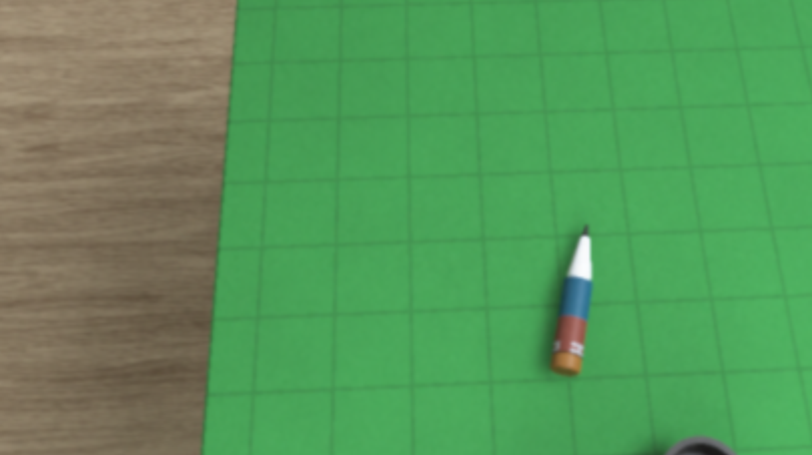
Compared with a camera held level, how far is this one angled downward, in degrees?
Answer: About 65°.
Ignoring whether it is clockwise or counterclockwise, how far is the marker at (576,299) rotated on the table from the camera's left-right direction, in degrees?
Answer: About 78°.
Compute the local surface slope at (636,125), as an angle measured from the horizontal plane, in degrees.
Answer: About 0°.
